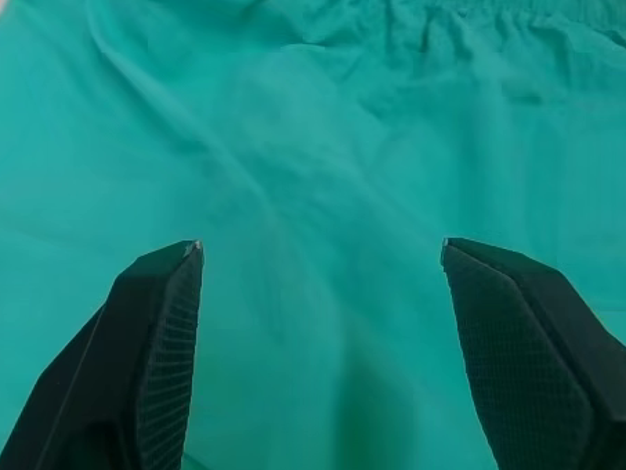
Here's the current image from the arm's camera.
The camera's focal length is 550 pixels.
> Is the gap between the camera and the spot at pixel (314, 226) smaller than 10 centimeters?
No
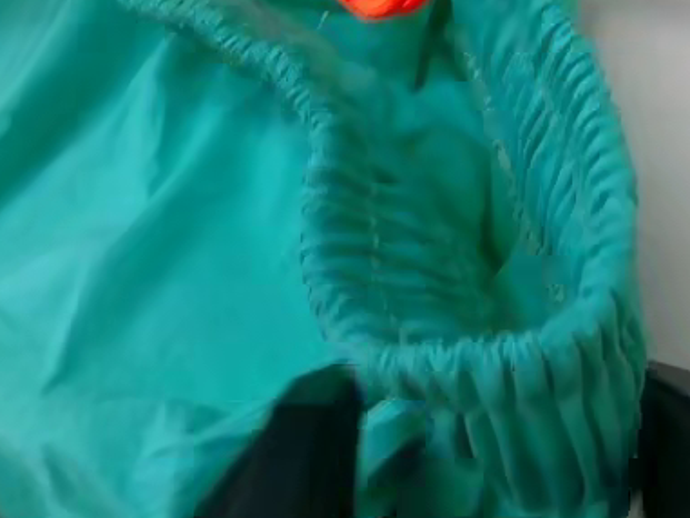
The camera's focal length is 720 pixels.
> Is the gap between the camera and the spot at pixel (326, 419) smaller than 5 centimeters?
No
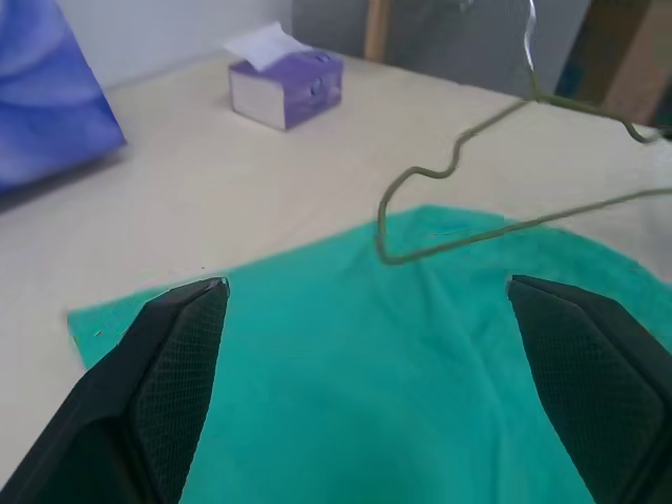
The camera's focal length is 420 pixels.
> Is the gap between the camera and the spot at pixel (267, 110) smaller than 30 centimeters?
No
